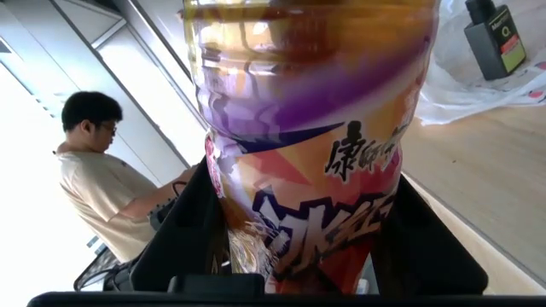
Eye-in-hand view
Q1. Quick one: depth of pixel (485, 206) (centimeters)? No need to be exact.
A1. 29 centimeters

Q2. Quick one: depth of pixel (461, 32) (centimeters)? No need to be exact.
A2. 53 centimeters

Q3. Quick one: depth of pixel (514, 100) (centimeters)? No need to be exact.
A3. 37 centimeters

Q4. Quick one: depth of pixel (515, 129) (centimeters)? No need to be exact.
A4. 35 centimeters

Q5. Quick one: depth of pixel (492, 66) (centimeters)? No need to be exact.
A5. 47 centimeters

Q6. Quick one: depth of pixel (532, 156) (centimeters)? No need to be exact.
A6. 30 centimeters

